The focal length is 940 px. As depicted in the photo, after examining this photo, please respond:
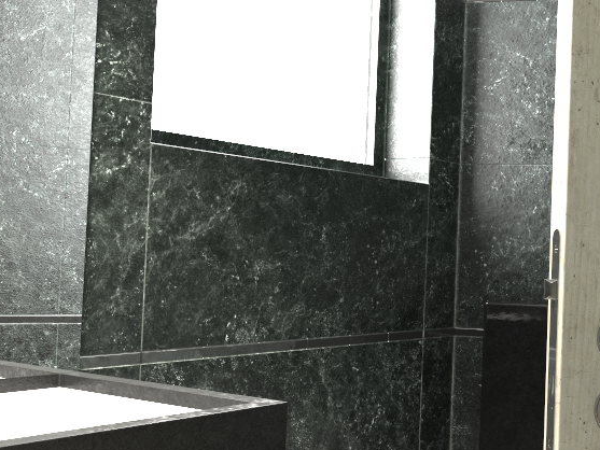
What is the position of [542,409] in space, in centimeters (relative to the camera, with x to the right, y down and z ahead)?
(71, 55, 273)

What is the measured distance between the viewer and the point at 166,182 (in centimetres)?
226

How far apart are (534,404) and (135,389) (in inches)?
53.0

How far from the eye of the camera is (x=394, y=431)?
9.45 ft

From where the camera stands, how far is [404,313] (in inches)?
115

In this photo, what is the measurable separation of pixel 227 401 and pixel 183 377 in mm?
623

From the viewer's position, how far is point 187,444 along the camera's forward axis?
4.93ft

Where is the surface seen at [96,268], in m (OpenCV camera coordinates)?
(-0.42, 0.09, 2.13)

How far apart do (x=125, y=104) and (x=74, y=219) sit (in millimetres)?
295

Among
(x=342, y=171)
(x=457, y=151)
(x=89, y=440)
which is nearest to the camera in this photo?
(x=89, y=440)

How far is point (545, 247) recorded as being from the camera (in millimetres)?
2988

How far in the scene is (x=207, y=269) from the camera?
2347 mm

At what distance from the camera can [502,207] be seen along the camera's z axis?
306 centimetres

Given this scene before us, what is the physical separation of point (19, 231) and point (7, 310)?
0.15 meters

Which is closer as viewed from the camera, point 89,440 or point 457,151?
point 89,440

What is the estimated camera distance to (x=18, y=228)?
196cm

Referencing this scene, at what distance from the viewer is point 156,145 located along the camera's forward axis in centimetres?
224

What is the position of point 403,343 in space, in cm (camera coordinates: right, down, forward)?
(32, 37, 291)

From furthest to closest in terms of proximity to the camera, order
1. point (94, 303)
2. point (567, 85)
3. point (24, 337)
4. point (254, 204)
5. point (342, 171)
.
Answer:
point (342, 171)
point (254, 204)
point (94, 303)
point (24, 337)
point (567, 85)

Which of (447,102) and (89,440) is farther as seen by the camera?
(447,102)

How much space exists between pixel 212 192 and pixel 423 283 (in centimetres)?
90

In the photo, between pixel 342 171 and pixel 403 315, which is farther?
pixel 403 315

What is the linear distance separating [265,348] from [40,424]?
741 millimetres
